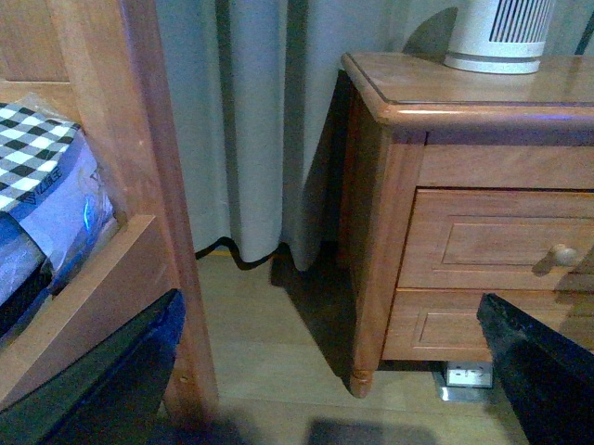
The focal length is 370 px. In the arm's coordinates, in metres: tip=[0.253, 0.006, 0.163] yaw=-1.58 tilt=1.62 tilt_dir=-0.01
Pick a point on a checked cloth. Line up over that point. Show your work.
Checked cloth: pixel (37, 149)
Going straight down, the gripper lands: below the image
Gap right in the image ≈ -0.196 m
Gap up in the image ≈ 0.181 m
Image right, in the arm's axes = (cos(yaw), sin(yaw)) = (cos(-1.58), sin(-1.58)) = (-0.009, -1.000)
Image up, in the arm's axes = (-sin(yaw), cos(yaw)) = (1.000, -0.009)
Move = gap right × image right + gap up × image up = -0.196 × (-0.009, -1.000) + 0.181 × (1.000, -0.009) = (0.183, 0.194) m
Target = tip + move = (0.253, 0.006) + (0.183, 0.194) = (0.436, 0.200) m
Length of the move = √(0.183² + 0.194²) = 0.267 m
Lined up to begin with (within 0.02 m)? 0.267 ≥ 0.02, so no
